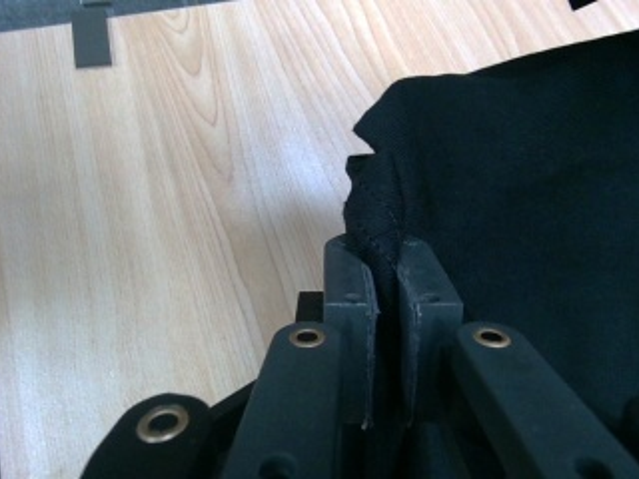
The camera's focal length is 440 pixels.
<question>I'd like the distance from the camera to the spot at pixel (456, 210).
[A] 6.3 centimeters [B] 13.6 centimeters</question>
<answer>B</answer>
<question>Along the camera's viewing axis, how much farther is the spot at pixel (210, 276) than the spot at pixel (412, 302)?
[A] 73.0 centimeters [B] 42.6 centimeters [C] 14.5 centimeters [D] 24.9 centimeters</question>
<answer>C</answer>
<question>How far is the spot at pixel (18, 84) from the spot at pixel (210, 276)?
[A] 16.4 centimeters [B] 49.0 centimeters [C] 28.4 centimeters [D] 9.5 centimeters</question>
<answer>A</answer>
<question>Give me the range from the camera to the spot at pixel (110, 284).
[A] 6.1 centimeters [B] 21.7 centimeters [C] 11.5 centimeters</question>
<answer>B</answer>
<question>In terms of distance from the camera, by what margin does the spot at pixel (18, 84) exceed the spot at pixel (502, 124)?
[A] 6.3 centimeters [B] 11.8 centimeters [C] 3.3 centimeters</question>
<answer>B</answer>
